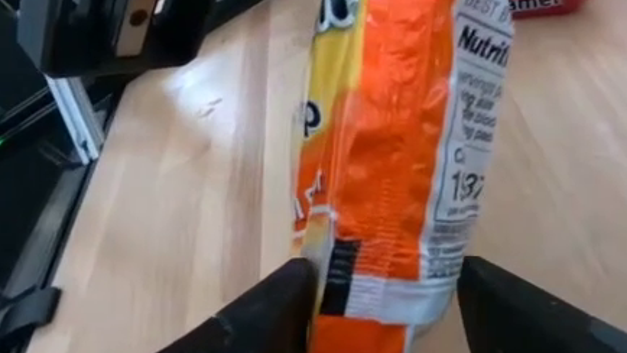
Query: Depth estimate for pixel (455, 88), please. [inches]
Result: 3.5
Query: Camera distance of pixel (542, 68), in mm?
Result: 211
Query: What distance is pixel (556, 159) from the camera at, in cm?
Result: 17.9
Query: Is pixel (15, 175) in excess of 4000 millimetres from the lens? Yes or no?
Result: no
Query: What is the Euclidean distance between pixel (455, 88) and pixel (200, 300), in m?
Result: 0.192
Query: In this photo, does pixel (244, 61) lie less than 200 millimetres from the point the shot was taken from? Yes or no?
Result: no
